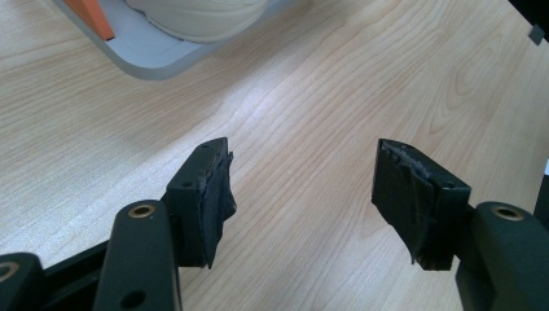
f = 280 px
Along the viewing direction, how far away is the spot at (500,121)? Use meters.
0.302 m
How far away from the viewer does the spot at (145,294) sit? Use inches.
1.9 in
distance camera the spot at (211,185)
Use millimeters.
82 mm
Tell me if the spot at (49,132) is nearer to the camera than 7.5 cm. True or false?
False
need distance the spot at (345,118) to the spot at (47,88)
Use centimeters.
19.1 cm
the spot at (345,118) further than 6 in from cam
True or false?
True
